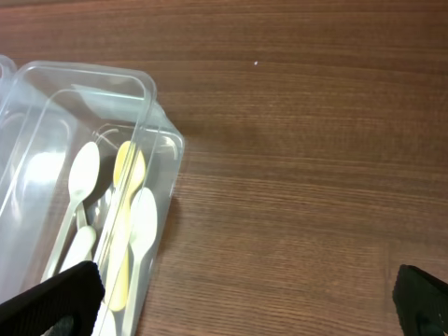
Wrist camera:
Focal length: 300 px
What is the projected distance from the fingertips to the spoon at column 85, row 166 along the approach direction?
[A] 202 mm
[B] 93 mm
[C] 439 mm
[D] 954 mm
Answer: A
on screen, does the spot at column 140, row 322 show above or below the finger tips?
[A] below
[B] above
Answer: A
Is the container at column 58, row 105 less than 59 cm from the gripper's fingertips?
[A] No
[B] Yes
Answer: B
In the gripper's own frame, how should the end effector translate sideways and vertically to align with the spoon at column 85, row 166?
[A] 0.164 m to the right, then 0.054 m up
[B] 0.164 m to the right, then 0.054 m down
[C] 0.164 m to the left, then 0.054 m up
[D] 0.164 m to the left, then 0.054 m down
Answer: D
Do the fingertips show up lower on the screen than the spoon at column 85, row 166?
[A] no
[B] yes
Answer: B
